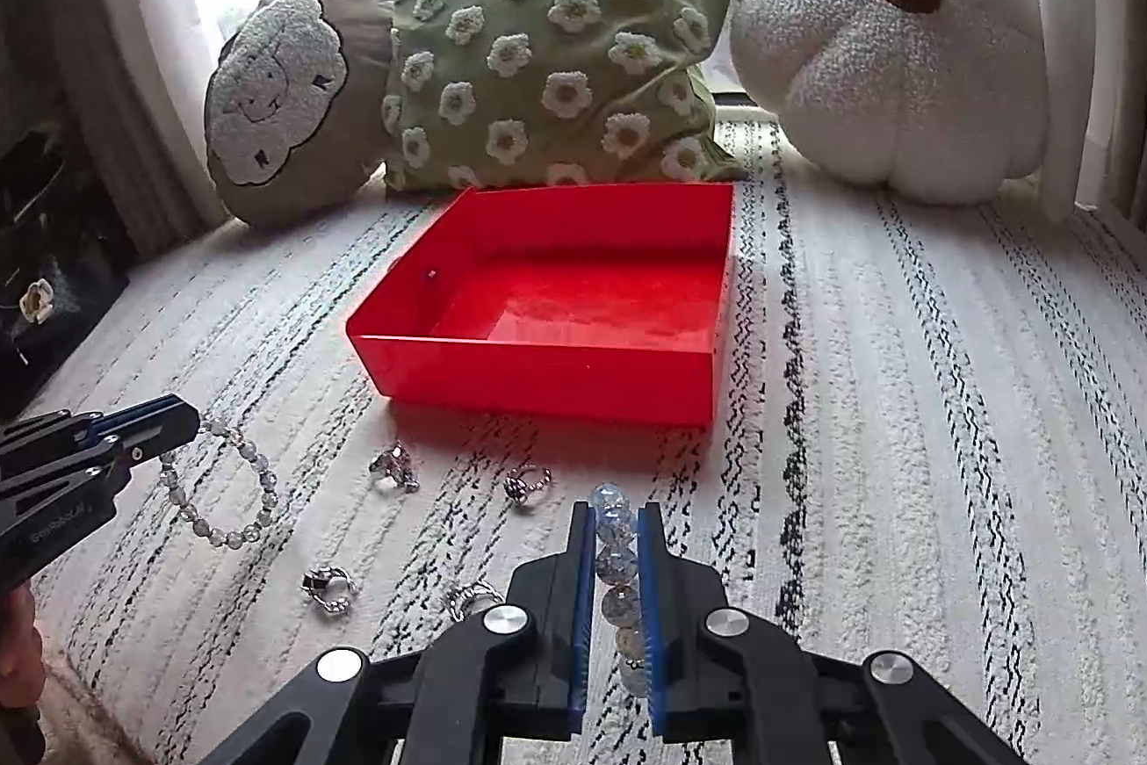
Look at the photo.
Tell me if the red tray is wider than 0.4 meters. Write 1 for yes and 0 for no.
0
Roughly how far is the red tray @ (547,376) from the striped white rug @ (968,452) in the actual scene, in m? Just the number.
0.213
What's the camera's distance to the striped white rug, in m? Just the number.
0.224
